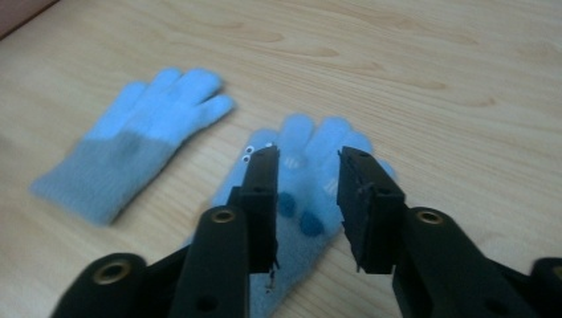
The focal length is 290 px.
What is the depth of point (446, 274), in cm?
5.4
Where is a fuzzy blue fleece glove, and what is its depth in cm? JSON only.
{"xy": [161, 110], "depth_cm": 19.6}
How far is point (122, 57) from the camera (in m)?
0.25
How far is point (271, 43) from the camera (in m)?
0.24
